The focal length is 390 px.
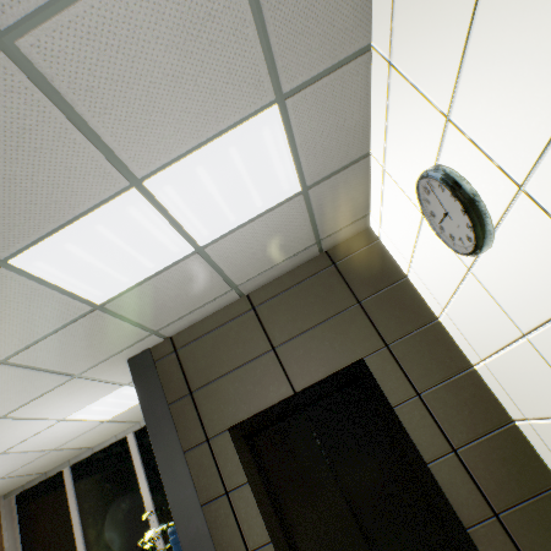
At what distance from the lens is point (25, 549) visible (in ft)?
22.1

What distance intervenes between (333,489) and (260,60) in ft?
11.7

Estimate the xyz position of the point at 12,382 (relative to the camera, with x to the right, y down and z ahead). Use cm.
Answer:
(-256, 104, 365)

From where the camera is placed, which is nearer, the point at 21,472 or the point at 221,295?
the point at 221,295

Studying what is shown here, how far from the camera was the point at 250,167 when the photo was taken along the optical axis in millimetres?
2664

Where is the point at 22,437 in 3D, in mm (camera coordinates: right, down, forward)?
(-3350, 2137, 4989)

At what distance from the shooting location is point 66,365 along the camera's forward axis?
152 inches

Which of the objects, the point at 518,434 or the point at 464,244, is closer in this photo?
the point at 464,244

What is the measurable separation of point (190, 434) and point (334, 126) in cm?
321

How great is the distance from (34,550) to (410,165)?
854 cm

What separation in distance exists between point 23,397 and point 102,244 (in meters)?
2.55

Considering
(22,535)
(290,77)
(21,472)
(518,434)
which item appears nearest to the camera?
(290,77)

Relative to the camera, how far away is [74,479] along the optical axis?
699 cm

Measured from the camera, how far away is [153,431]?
13.3 ft

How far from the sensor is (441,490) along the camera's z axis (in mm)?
3426

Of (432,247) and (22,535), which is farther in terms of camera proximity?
(22,535)

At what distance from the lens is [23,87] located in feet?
5.12

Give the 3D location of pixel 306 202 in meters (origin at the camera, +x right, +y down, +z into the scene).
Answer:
(0.26, -0.64, 3.41)

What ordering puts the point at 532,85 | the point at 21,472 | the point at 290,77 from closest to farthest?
the point at 532,85 → the point at 290,77 → the point at 21,472

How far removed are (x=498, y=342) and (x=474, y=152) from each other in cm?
156

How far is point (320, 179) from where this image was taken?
3.18 meters

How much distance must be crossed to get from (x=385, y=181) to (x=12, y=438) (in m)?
5.41

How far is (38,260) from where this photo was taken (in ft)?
8.03
